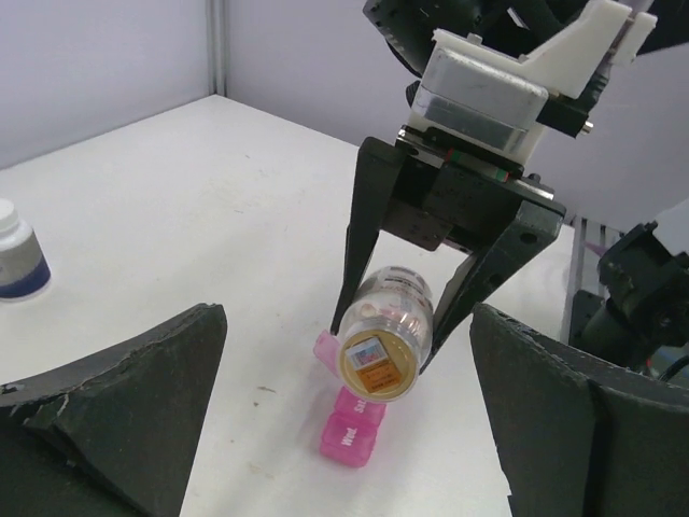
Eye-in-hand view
[INFO] which farther the spot at <584, 432> or the spot at <349, 288>: the spot at <349, 288>
[INFO] est. distance the spot at <349, 288> to the spot at <663, 157>: 59.1 centimeters
[INFO] the spot at <451, 499> depth (from camera): 31.6 centimeters
[INFO] depth at the spot at <34, 422>: 6.1 centimeters
[INFO] less depth (the spot at <60, 113> vs the spot at <251, 405>): the spot at <251, 405>
[INFO] the spot at <663, 157> depth from viewpoint: 59.1 centimeters
[INFO] Distance (the spot at <60, 113>, the spot at <251, 405>): 52.5 centimeters
